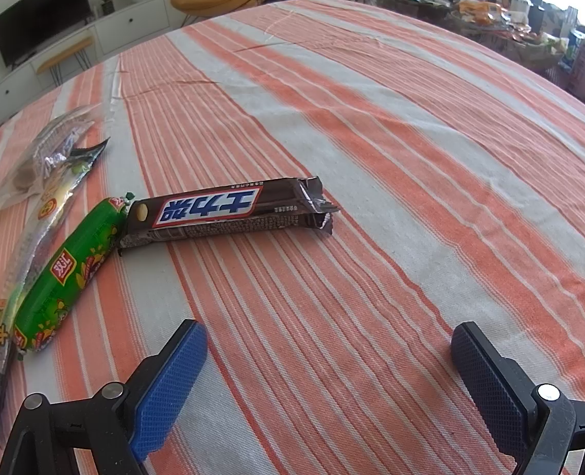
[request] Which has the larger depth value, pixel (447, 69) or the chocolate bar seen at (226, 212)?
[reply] pixel (447, 69)
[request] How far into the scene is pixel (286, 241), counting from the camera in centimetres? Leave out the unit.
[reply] 14.5
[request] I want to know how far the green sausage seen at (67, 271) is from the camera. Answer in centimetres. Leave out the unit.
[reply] 12.5
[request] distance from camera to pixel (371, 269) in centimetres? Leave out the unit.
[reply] 13.1
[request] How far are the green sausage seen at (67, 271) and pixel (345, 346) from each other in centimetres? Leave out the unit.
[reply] 13.1
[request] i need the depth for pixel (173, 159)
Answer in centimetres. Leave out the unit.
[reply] 19.3
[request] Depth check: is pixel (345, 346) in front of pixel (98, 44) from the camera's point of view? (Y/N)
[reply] Y
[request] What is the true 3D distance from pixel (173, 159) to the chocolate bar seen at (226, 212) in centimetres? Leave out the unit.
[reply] 8.5
